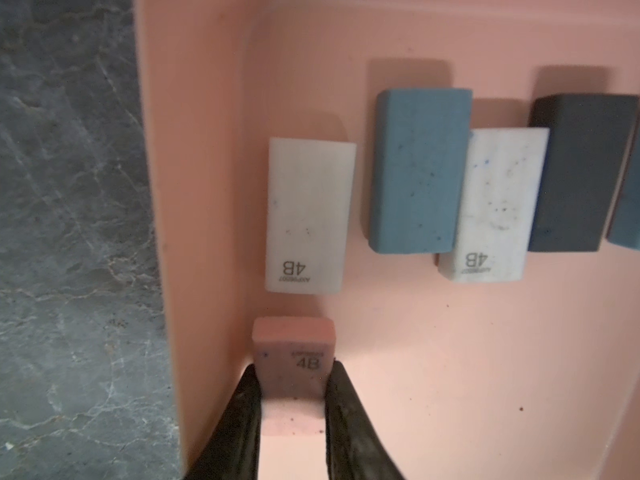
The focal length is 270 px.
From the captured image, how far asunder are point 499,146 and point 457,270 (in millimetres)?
36

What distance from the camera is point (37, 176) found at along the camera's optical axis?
0.236 feet

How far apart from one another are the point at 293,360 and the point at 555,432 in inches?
4.79

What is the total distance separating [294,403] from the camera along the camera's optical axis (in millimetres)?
87

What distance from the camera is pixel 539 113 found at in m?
0.085

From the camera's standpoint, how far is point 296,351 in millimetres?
80

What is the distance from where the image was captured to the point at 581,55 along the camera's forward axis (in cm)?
8.4

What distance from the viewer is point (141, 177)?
0.252 ft

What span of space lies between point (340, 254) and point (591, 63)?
0.090 meters

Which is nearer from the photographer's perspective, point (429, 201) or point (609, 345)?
point (429, 201)

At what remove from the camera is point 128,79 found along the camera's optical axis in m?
0.069

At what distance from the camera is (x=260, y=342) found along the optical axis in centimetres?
7.8

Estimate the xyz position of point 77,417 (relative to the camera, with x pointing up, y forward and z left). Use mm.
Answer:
(-64, 96, 93)

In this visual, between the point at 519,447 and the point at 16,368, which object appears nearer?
the point at 16,368

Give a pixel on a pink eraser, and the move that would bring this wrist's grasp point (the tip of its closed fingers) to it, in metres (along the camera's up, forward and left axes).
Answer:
(291, 342), offset (0.019, -0.018, -0.001)

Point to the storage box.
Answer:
[199,166]

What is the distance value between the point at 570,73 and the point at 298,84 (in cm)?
8.0

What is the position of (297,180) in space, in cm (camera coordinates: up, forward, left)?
(1.6, 7.4, 0.7)
